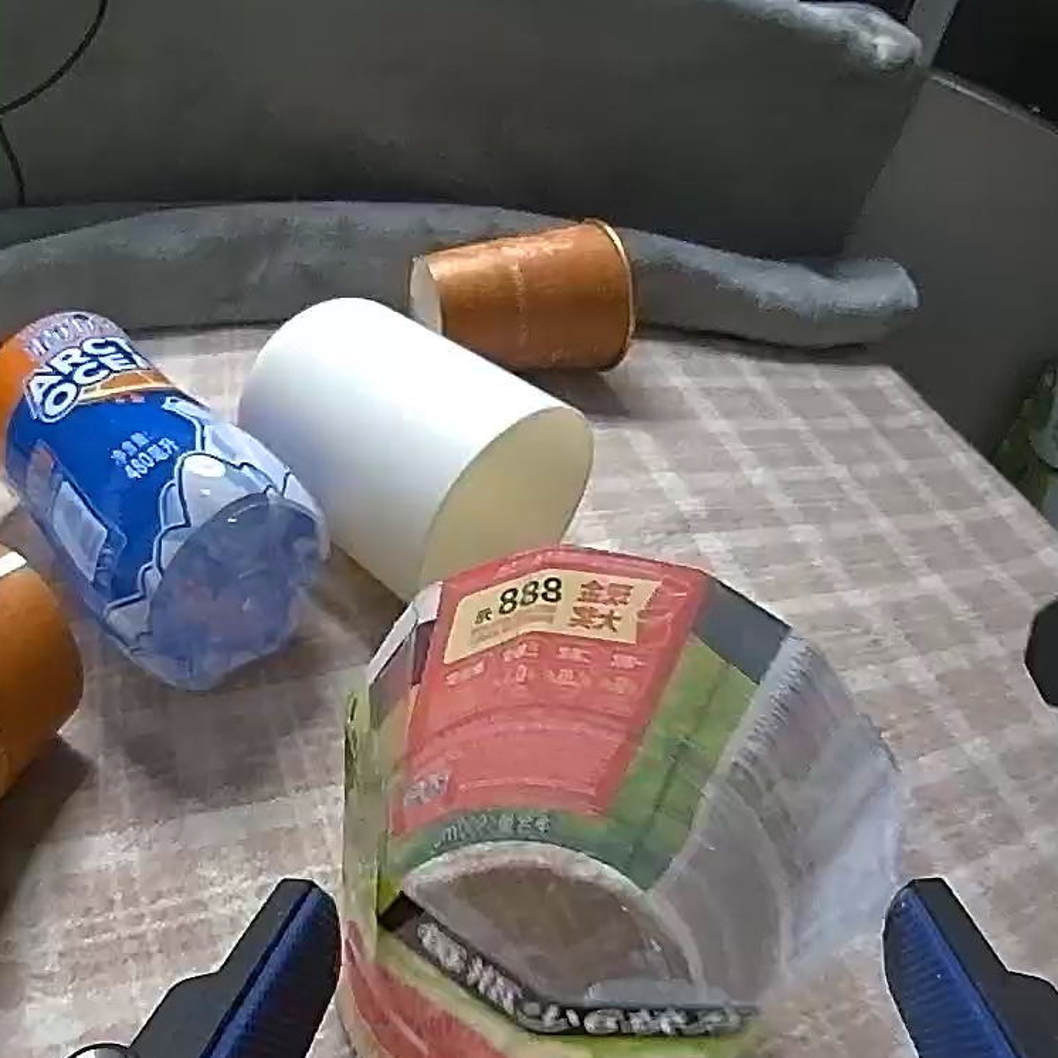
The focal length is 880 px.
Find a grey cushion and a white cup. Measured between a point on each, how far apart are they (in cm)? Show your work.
Grey cushion: at (291, 73), depth ≈ 30.9 cm
White cup: at (419, 441), depth ≈ 21.5 cm
Difference across the image ≈ 22.8 cm
Depth difference = 30.9 − 21.5 = 9.4 cm
Distance = √(difference across the image² + depth difference²) = √(22.8² + 9.4²) = 24.7 cm
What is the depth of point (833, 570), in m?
0.336
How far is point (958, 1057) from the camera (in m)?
0.087
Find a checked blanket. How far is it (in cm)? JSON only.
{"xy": [915, 569], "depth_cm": 35.4}
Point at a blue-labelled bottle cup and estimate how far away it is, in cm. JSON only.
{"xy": [149, 498], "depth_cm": 17.9}
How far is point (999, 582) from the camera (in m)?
0.366
